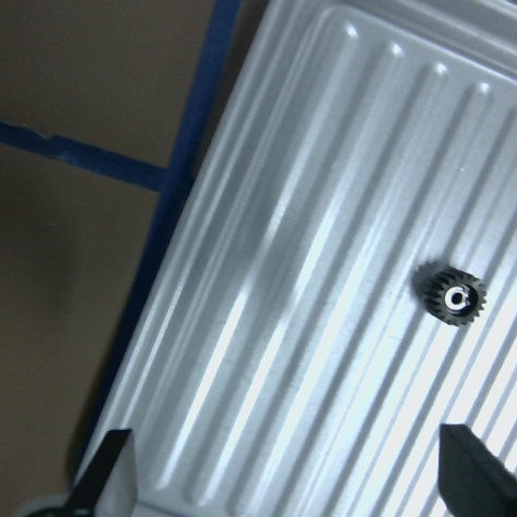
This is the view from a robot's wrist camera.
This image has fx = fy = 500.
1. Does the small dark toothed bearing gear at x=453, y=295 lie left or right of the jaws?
Right.
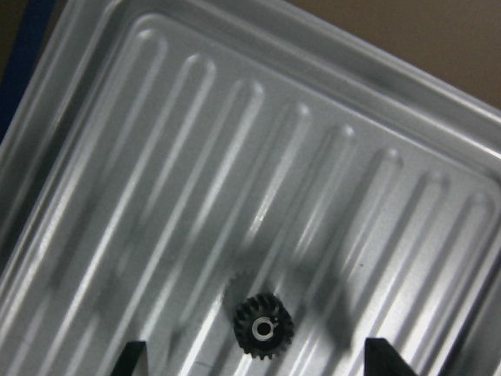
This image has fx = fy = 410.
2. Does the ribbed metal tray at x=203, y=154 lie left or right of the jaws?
Left.
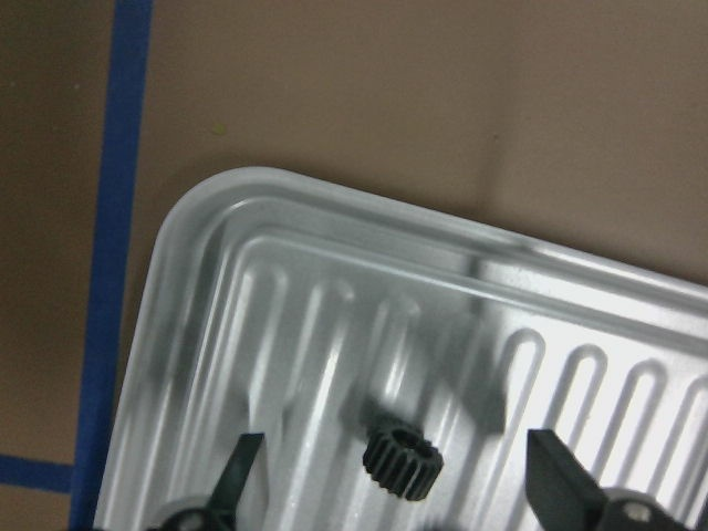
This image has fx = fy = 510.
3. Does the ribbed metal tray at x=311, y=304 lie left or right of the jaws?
Left.
